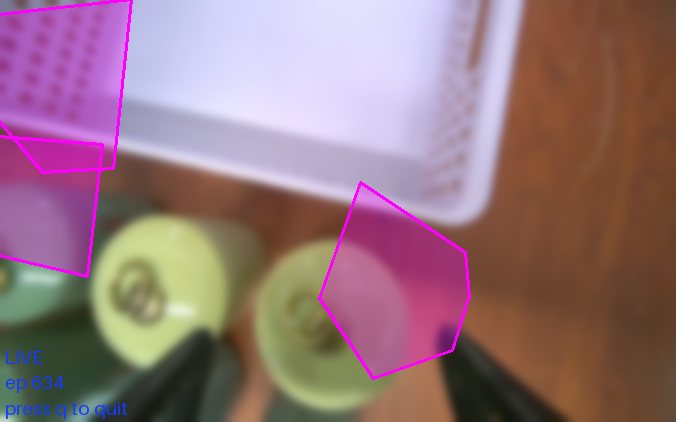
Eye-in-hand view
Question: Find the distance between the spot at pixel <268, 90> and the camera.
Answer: 218 millimeters

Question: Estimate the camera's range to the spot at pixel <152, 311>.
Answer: 116 millimeters

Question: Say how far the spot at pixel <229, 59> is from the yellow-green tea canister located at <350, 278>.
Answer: 219 millimeters

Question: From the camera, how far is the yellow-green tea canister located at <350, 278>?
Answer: 116 millimeters

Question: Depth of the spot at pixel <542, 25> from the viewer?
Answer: 206 millimeters

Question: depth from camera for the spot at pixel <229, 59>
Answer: 222 millimeters

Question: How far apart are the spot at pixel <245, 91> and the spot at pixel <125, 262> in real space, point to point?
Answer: 162 millimeters

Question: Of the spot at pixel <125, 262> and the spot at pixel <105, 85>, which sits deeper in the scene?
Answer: The spot at pixel <105, 85>

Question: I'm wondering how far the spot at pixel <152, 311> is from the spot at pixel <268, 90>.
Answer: 182 millimeters

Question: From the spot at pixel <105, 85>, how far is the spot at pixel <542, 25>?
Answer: 404 millimeters

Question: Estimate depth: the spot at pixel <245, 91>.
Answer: 219 millimeters

